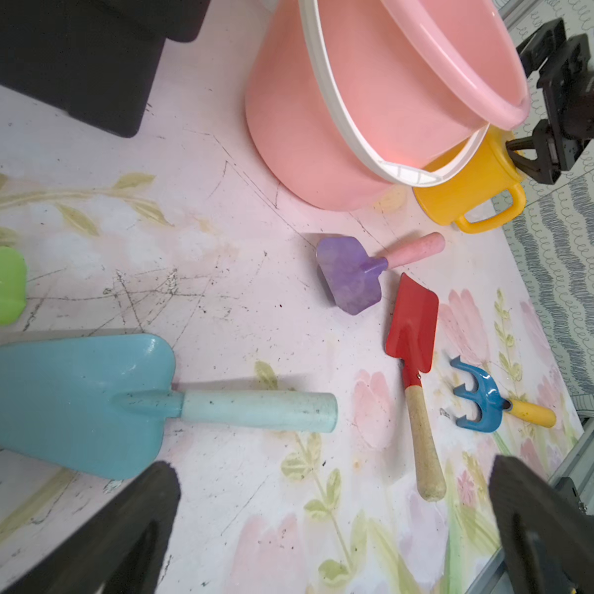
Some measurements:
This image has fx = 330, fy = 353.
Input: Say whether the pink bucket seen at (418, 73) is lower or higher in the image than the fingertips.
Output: Higher.
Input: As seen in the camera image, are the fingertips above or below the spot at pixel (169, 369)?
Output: Below.
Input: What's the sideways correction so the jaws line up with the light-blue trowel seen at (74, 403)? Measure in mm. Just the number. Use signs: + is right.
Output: -135
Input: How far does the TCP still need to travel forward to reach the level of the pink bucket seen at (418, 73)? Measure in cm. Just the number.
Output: 17.6
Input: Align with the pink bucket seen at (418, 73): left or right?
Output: right
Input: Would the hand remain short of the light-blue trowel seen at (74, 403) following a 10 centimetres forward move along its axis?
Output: No.
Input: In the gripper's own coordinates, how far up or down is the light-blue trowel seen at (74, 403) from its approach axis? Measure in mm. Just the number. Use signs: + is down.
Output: 40
